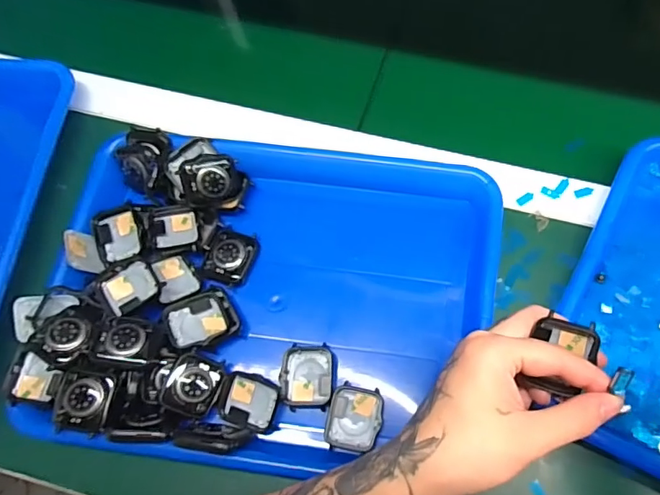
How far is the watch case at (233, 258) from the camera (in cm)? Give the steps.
Edges: (239, 233), (221, 284)
Real size ≈ 4.4 cm
Size in the image = √((239 - 221)² + (284 - 233)²) = 54 px
Focal length ≈ 490 px
Distance from the camera = focal length · real size / size in the image = 490 · 4.4 / 54 = 39.9 cm
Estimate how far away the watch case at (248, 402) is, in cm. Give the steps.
Edges: (221, 394), (275, 411)
Real size ≈ 4.1 cm
Size in the image = √((275 - 221)² + (411 - 394)²) = 57 px
Distance from the camera = focal length · real size / size in the image = 490 · 4.1 / 57 = 35.2 cm
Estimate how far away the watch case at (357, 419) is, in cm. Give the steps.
Edges: (353, 386), (353, 453)
Real size ≈ 4.9 cm
Size in the image = 453 - 386 = 67 px
Distance from the camera = focal length · real size / size in the image = 490 · 4.9 / 67 = 35.8 cm
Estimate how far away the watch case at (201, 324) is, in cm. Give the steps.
Edges: (165, 335), (234, 307)
Real size ≈ 5.5 cm
Size in the image = √((234 - 165)² + (335 - 307)²) = 74 px
Distance from the camera = focal length · real size / size in the image = 490 · 5.5 / 74 = 36.4 cm
